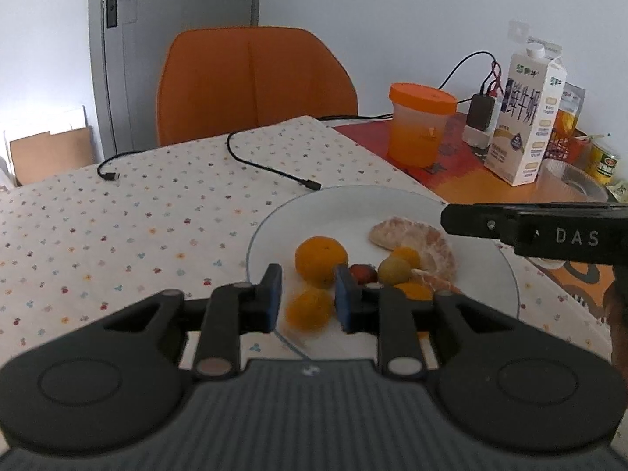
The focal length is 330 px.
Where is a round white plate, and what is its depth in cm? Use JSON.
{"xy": [327, 208], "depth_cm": 29.4}
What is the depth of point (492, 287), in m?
0.22
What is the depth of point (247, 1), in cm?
148.4
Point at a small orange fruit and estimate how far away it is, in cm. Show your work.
Position in the image: (310, 308)
Opposite edges: (292, 299), (328, 322)
Span in pixels = √((328 - 292)² + (322 - 299)²) = 43 px
Actual span ≈ 2.8 cm
Distance = focal length · actual span / span in pixels = 330 · 2.8 / 43 = 21.5 cm
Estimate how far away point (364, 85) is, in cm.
111.2
